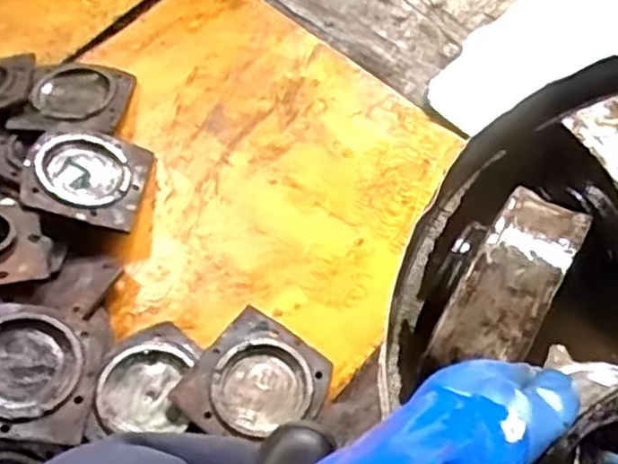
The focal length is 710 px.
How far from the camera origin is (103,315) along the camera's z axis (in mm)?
998

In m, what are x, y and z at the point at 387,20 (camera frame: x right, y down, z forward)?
(0.133, -0.361, 1.205)

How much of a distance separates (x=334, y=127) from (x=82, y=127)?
0.387m

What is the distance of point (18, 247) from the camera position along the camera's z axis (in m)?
0.947

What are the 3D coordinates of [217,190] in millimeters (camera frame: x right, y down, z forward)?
(-135, -62, 1087)

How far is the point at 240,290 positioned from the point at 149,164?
0.889 ft

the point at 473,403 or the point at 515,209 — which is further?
the point at 515,209

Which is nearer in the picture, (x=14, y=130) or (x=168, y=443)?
(x=168, y=443)

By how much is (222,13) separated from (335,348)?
26.27 inches

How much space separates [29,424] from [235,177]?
443mm

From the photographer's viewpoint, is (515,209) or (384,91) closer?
(515,209)

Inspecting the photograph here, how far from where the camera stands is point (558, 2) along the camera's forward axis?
1.151 meters

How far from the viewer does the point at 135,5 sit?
133.2cm

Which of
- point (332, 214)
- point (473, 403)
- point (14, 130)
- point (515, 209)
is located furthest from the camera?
point (14, 130)

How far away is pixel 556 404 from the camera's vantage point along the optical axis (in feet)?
1.303

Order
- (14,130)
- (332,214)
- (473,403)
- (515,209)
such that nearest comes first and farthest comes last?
(473,403) < (515,209) < (332,214) < (14,130)

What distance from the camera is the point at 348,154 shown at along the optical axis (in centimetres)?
106.2

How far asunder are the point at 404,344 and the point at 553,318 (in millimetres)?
119

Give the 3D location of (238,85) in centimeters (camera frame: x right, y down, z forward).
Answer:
(-11.4, -24.0, 118.7)

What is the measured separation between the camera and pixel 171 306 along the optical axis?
1005 mm

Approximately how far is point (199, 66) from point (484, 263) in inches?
33.43

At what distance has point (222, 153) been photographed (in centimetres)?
111.3

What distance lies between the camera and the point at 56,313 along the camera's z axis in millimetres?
903
